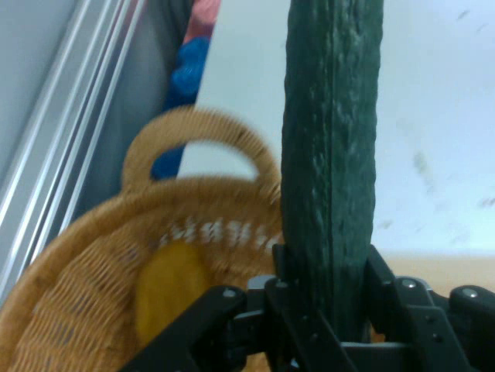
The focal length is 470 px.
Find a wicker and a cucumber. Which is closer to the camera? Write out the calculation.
Wicker: pixel (70, 311), depth ≈ 33.8 cm
Cucumber: pixel (332, 154), depth ≈ 13.8 cm
Depths: 13.8 < 33.8
Answer: cucumber
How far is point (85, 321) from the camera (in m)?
0.348
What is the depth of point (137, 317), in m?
0.324
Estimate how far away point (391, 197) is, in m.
0.389
